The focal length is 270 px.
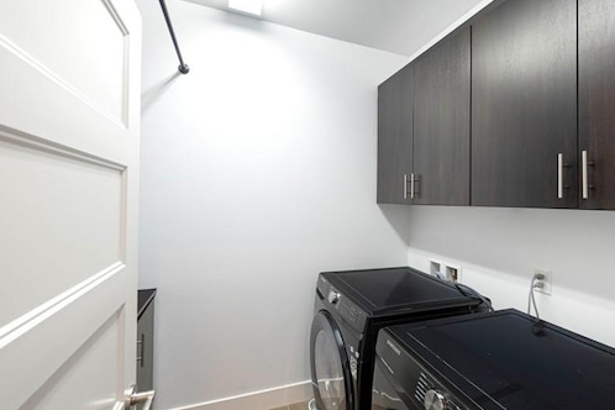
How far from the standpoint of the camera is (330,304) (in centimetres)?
155

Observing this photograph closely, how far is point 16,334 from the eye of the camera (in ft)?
1.42

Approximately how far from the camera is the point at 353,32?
5.96 ft

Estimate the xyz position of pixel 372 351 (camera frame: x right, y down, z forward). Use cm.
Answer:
(28, 60, 116)

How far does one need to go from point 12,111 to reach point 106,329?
1.91ft

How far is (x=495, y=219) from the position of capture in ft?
4.74

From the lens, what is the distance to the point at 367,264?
2.05 metres

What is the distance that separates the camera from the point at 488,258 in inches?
58.5

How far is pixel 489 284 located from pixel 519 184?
750mm

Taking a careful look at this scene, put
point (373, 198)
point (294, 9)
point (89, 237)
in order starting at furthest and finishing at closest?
1. point (373, 198)
2. point (294, 9)
3. point (89, 237)

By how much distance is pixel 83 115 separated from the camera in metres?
0.61

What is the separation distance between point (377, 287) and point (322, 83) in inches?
55.8

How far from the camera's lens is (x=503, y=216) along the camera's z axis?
1400 millimetres

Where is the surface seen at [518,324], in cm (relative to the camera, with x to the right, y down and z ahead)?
(92, 51, 117)

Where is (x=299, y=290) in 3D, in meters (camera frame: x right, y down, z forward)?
(-0.04, 0.58, 1.93)

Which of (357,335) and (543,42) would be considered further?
(357,335)

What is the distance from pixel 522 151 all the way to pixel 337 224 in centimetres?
122

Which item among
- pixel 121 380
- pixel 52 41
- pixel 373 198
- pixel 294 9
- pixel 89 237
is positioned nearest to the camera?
pixel 52 41

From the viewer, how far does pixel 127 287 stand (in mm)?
887

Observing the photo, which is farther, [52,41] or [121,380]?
[121,380]

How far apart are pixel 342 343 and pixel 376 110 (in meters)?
1.60

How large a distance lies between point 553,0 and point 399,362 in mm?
1337

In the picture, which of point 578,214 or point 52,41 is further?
point 578,214
